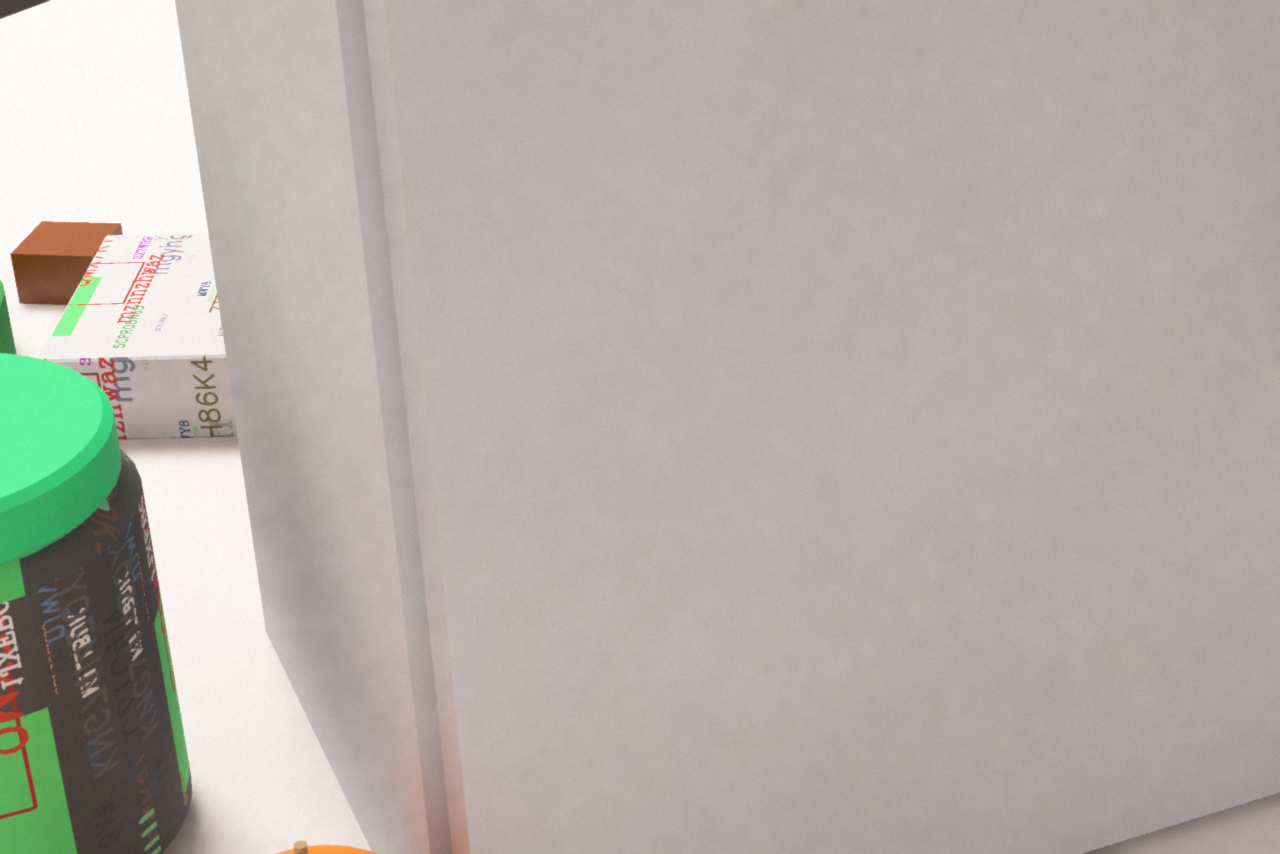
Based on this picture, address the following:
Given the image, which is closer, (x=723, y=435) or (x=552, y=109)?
(x=552, y=109)

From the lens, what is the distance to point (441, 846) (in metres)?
0.47

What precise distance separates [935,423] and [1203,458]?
6.6 centimetres

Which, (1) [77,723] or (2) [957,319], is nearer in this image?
(2) [957,319]

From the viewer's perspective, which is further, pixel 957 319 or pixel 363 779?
pixel 363 779

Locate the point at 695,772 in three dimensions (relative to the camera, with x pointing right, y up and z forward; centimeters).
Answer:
(1.1, -6.8, 46.9)

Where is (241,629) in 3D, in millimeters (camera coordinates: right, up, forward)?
(-105, -53, 622)

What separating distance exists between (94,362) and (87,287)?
2.08 inches

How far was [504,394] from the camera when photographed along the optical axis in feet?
1.36

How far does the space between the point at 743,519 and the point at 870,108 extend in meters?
0.08

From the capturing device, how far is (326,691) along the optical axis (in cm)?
54.9

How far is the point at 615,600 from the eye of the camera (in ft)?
1.46

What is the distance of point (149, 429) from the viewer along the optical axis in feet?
2.35

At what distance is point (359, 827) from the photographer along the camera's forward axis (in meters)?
0.55

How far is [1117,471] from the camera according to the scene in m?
0.48

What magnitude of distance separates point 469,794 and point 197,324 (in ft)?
1.01

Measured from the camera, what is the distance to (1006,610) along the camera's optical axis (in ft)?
1.58
